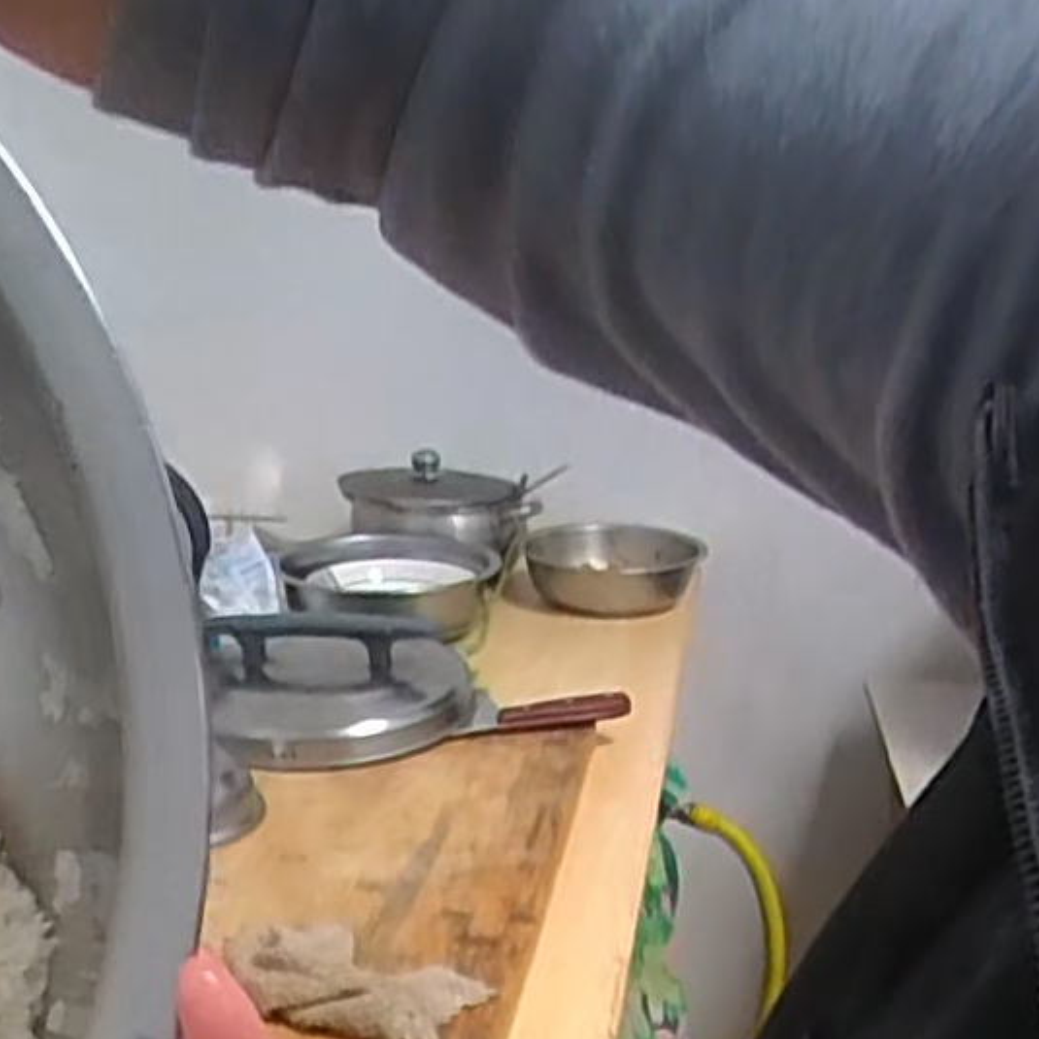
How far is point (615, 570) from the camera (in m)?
1.607
